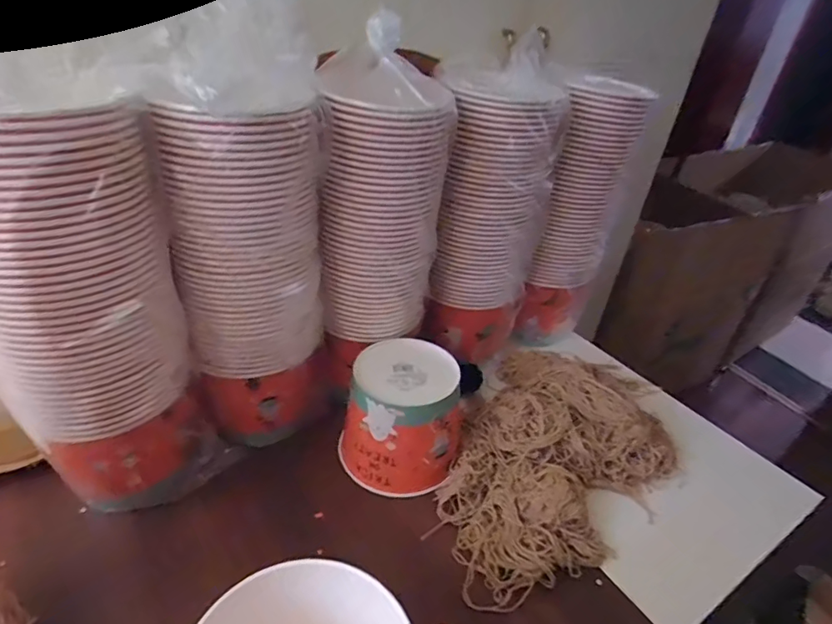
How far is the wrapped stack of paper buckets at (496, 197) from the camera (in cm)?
70.4
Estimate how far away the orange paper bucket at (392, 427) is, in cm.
63.4
